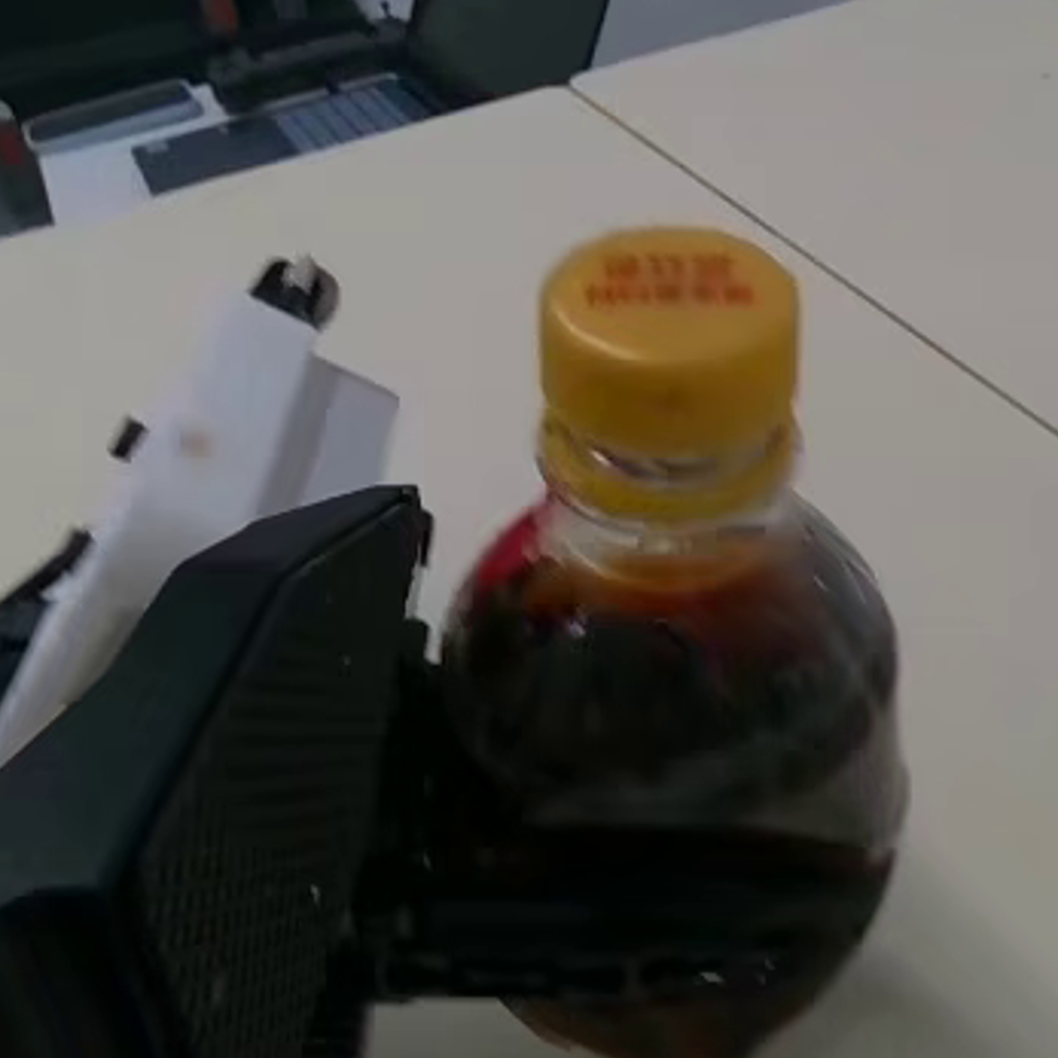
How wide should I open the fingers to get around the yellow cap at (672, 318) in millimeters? ~27 mm
